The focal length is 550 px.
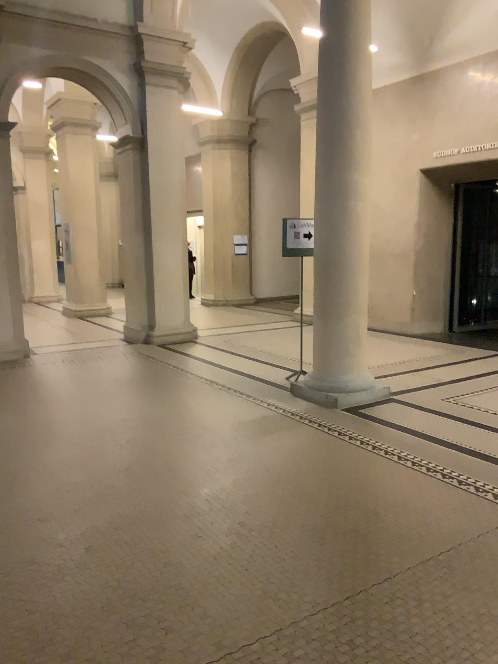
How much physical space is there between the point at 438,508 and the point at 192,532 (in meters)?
1.41

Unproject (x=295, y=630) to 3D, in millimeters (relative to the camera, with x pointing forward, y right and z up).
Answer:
(2195, 190, -1217)

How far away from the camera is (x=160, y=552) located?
2.73 meters

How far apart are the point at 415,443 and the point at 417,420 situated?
55cm

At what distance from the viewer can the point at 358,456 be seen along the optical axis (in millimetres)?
3945

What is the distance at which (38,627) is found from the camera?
223 centimetres

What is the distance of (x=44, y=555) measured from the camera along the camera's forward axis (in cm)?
273

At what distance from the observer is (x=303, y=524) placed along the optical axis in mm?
2996

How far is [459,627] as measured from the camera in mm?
2207

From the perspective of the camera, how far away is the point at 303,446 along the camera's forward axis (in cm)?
416

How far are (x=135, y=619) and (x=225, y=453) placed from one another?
1796 mm

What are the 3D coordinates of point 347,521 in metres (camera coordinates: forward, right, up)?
(3.02, 0.55, -1.08)

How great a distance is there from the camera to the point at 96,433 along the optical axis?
14.4ft

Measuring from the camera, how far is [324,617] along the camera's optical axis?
227 cm

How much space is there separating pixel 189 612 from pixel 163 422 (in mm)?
2426

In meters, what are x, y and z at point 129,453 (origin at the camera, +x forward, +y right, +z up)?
(4.00, -0.86, -0.94)
